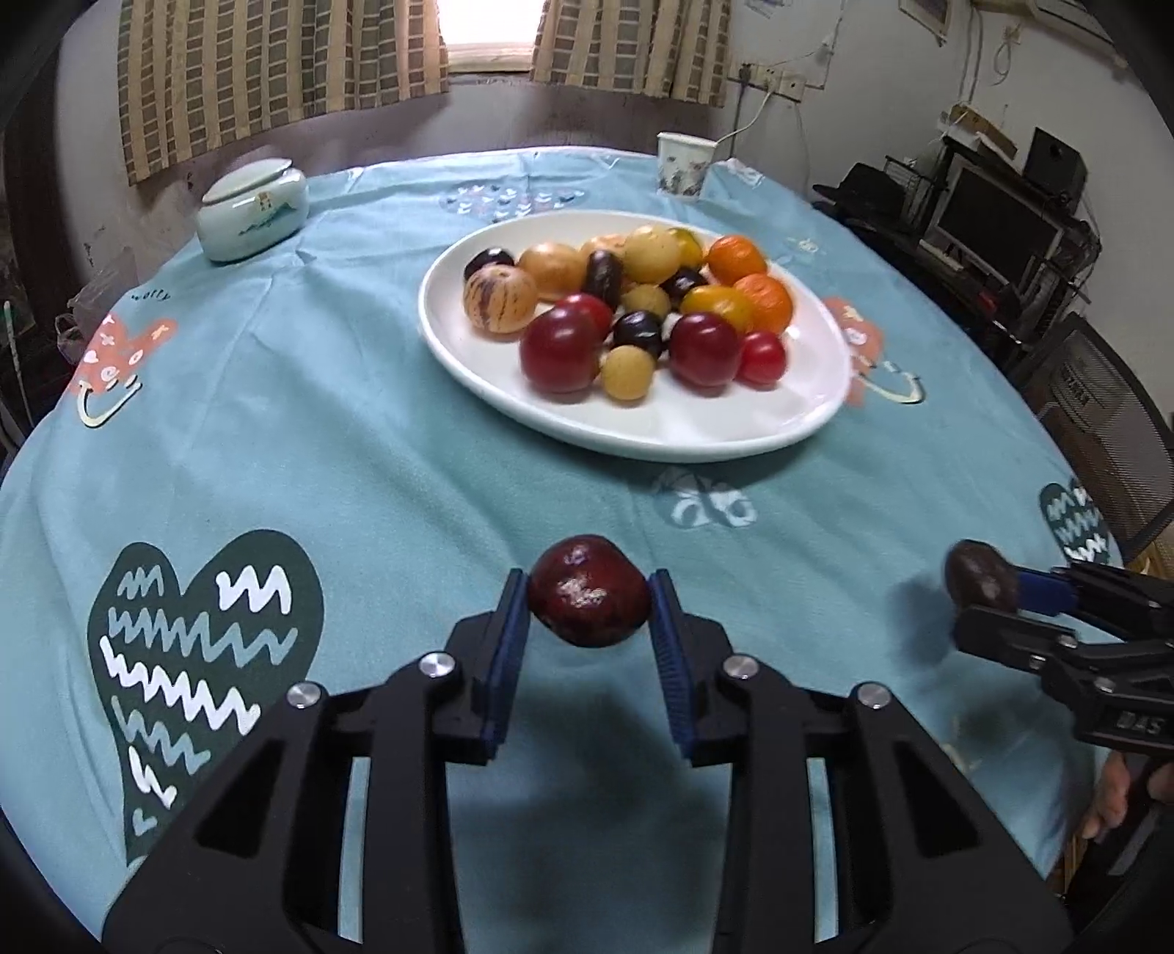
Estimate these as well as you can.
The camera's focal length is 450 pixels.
When the paper cup at [687, 157] is moved over to the white plate at [679, 422], does it end up farther from the camera or closer to it?

closer

Compared with 1 cm, is the dark wrinkled fruit at [588, 594] wider?

yes

relative to the camera, is the white plate at [679, 422] farther or closer than the dark wrinkled fruit at [588, 594]?

farther

For moving the white plate at [679, 422] to the paper cup at [687, 157], state the direction in the image: up or down.

up

To head to the dark wrinkled fruit at [588, 594], should the white plate at [679, 422] move down or up in the image?

down

